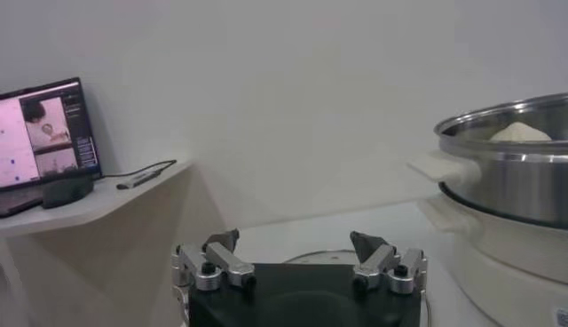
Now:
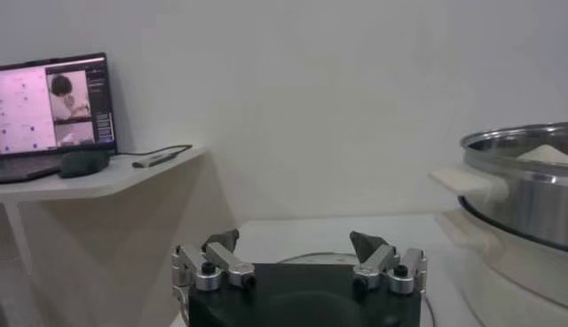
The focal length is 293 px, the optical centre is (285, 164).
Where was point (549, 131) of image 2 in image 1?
[518, 108]
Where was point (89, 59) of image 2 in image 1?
[63, 85]
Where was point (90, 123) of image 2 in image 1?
[71, 150]
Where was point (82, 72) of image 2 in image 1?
[58, 99]
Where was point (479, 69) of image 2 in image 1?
[450, 54]
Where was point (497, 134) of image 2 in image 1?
[469, 117]
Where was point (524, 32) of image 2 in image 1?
[487, 14]
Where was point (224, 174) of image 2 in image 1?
[212, 185]
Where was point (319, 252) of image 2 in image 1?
[314, 252]
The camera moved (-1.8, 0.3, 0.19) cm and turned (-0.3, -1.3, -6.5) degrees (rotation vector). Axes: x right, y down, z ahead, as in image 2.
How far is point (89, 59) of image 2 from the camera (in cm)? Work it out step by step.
Match in image 1: (63, 85)
Lens distortion: small
Corrected for the turn = (63, 85) rotated by (0.3, 1.3, 6.5) degrees = (83, 61)
Parallax in x = 83 - 89 = -6 px, too small to triangulate
Depth: about 74.8 cm
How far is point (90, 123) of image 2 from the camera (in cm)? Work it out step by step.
Match in image 1: (71, 150)
Lens distortion: small
Corrected for the turn = (71, 150) rotated by (0.3, 1.3, 6.5) degrees = (84, 125)
Parallax in x = 84 - 90 = -6 px, too small to triangulate
Depth: about 76.7 cm
